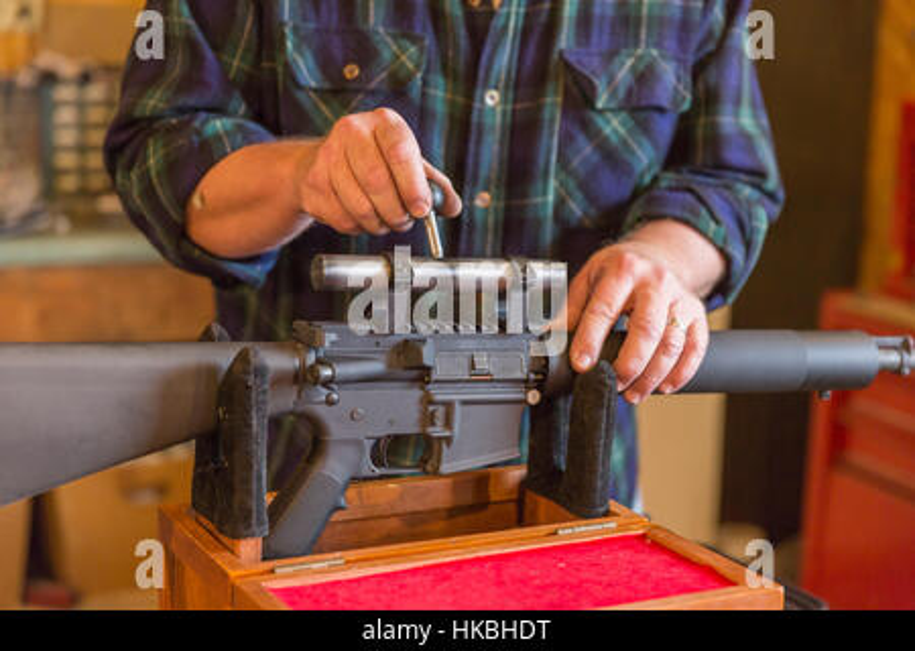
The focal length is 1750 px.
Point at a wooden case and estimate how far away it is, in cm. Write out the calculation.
Location: (421, 540)
Edges: (165, 546), (781, 588)
Apparent size = sqrt((781 - 165)^2 + (588 - 546)^2) = 617 px
Real size ≈ 43.5 cm
Depth = focal length * real size / apparent size = 1750 * 43.5 / 617 = 123.4 cm
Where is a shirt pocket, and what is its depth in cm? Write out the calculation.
Location: (617, 127)
Edges: (578, 222), (647, 49)
Apparent size = sqrt((647 - 578)^2 + (222 - 49)^2) = 186 px
Real size ≈ 16.8 cm
Depth = focal length * real size / apparent size = 1750 * 16.8 / 186 = 158.1 cm
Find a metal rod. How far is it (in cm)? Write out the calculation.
Location: (434, 271)
Edges: (312, 271), (564, 273)
Apparent size = sqrt((564 - 312)^2 + (273 - 271)^2) = 252 px
Real size ≈ 17.3 cm
Depth = focal length * real size / apparent size = 1750 * 17.3 / 252 = 120.1 cm
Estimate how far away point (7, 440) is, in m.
1.136
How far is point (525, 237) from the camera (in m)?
1.562
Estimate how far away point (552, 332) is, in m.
1.288
